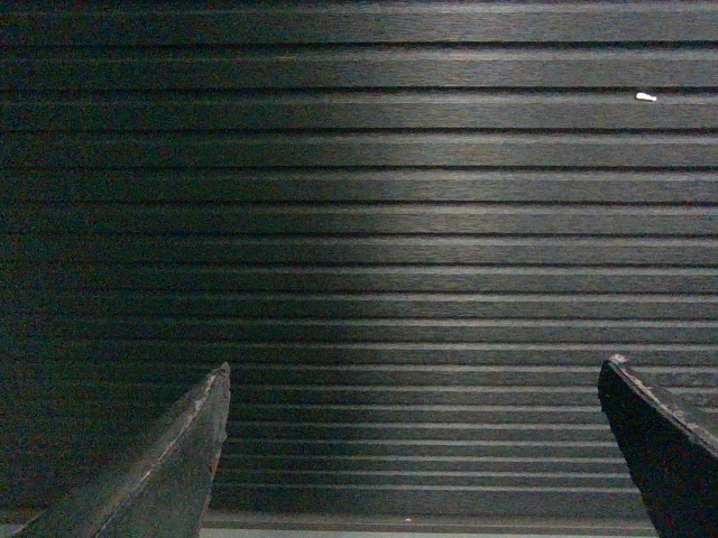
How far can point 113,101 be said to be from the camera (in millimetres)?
263

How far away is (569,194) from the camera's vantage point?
28.5cm

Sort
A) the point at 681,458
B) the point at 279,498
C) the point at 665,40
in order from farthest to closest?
the point at 279,498
the point at 665,40
the point at 681,458

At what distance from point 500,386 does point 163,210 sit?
282 millimetres

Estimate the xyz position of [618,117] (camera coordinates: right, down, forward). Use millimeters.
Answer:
(144, -93, 261)

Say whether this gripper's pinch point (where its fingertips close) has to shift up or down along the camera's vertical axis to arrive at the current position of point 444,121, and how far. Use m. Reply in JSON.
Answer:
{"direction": "up", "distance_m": 0.114}

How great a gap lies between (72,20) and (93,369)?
0.811 feet

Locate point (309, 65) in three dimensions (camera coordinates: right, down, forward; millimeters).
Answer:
(-33, -119, 252)

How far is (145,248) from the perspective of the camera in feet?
1.02

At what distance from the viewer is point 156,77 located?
0.841 feet

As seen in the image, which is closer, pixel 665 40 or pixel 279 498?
pixel 665 40

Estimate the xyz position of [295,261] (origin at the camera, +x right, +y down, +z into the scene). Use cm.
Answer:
(-5.1, -1.2, 31.6)

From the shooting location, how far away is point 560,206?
290 millimetres

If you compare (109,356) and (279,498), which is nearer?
(109,356)

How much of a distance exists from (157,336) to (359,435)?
0.606ft

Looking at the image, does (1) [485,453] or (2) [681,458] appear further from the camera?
(1) [485,453]

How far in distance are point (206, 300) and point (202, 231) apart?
55 mm

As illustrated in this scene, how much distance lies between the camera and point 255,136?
0.887ft

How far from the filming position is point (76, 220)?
300 millimetres

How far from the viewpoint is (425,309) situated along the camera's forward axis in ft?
1.09

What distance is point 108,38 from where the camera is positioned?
249 mm

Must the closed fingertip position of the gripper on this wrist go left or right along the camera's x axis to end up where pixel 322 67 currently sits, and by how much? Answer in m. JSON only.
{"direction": "left", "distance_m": 0.035}

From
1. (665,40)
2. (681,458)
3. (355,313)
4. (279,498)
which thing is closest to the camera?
(681,458)

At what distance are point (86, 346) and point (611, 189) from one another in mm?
389

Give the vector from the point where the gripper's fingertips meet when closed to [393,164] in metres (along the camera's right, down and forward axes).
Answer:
(0.006, -0.092, 0.174)

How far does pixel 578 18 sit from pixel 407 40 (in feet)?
0.30

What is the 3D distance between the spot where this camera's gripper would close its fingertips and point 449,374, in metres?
0.27
